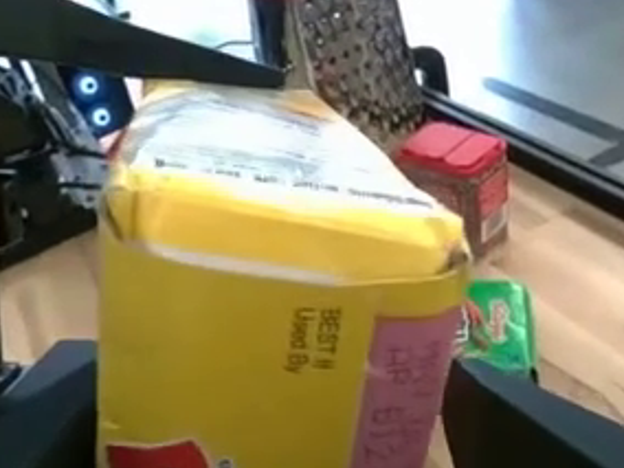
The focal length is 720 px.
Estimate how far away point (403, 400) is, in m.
0.07
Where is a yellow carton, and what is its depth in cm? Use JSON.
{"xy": [284, 258], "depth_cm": 6.6}
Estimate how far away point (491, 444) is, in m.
0.09
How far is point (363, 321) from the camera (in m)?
0.07
